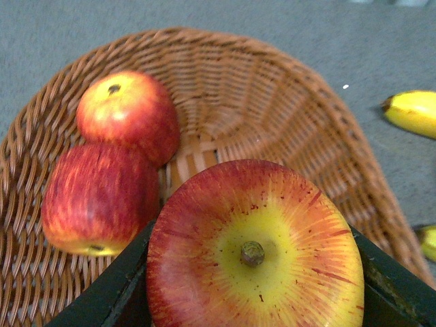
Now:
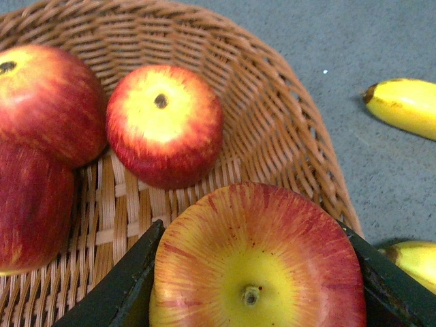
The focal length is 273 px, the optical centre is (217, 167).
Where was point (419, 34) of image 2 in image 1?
[424, 52]
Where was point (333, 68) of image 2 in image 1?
[352, 83]
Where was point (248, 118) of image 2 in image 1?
[291, 126]
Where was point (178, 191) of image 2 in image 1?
hidden
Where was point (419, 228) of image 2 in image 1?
out of view
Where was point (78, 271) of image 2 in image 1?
hidden
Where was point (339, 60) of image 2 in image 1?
[356, 77]
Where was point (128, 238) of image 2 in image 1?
hidden
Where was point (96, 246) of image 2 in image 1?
hidden
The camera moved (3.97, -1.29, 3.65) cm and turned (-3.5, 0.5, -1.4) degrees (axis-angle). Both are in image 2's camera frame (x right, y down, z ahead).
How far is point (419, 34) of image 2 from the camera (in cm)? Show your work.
In image 1: (424, 52)
Lens distortion: small
Corrected for the turn = (424, 52) rotated by (3.5, -0.5, 1.4) degrees = (429, 38)
Parallax in x = 429 - 419 = 10 px
Pixels from centre = 429 - 217 = 212 px
Depth = (focal length · move right - pixels from centre · move ahead) / parallax = (273 · 3.97 - 212 · 3.65) / 10 = (1083.81 - 773.8) / 10 = 310.01 / 10 = 31.0 cm
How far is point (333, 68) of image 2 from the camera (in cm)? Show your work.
In image 1: (352, 83)
Lens distortion: small
Corrected for the turn = (352, 83) rotated by (3.5, -0.5, 1.4) degrees = (354, 68)
Parallax in x = 354 - 333 = 21 px
Pixels from centre = 354 - 217 = 137 px
Depth = (focal length · move right - pixels from centre · move ahead) / parallax = (273 · 3.97 - 137 · 3.65) / 21 = (1083.81 - 500.05) / 21 = 583.76 / 21 = 27.8 cm
